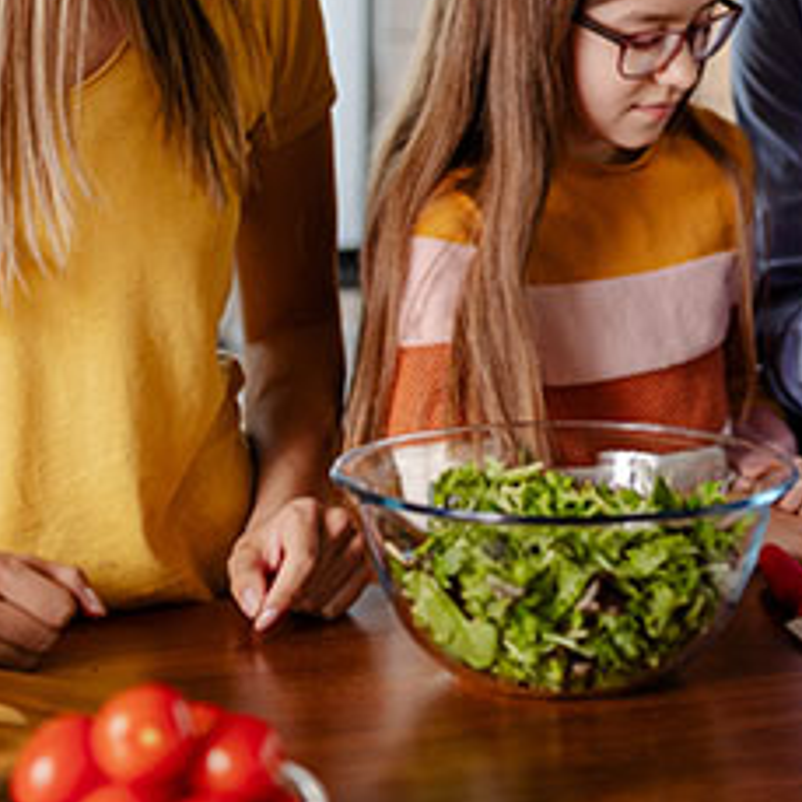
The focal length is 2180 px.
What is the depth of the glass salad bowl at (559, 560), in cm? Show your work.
Edges: (337, 488), (788, 488)
Real size: about 29.0 cm
Size in the image = 788 - 337 = 451 px
Depth = focal length * real size / size in the image = 2180 * 29.0 / 451 = 140.2 cm
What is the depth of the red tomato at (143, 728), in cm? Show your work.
Edges: (91, 730), (196, 730)
Real size: about 5.4 cm
Size in the image = 196 - 91 = 105 px
Depth = focal length * real size / size in the image = 2180 * 5.4 / 105 = 112.1 cm
